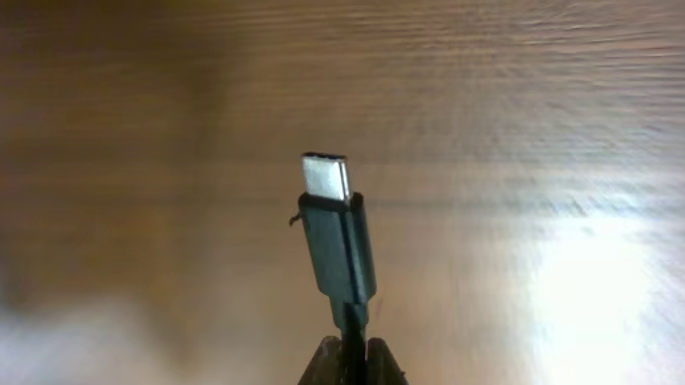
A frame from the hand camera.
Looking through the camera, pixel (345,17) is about 12.0 centimeters away.
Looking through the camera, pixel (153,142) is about 14.2 centimeters away.
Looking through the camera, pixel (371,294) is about 9.0 centimeters away.
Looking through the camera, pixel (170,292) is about 17.5 centimeters away.
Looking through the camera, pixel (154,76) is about 13.1 centimeters away.
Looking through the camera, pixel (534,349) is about 17.9 centimeters away.
